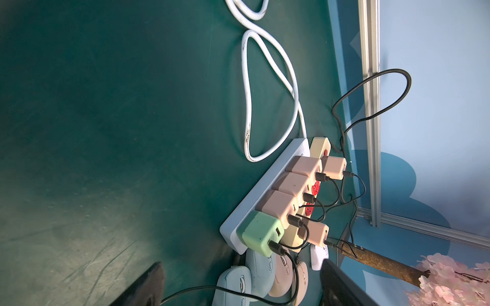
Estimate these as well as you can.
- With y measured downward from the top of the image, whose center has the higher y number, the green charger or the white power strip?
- the green charger
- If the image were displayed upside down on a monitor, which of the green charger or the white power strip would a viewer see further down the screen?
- the white power strip
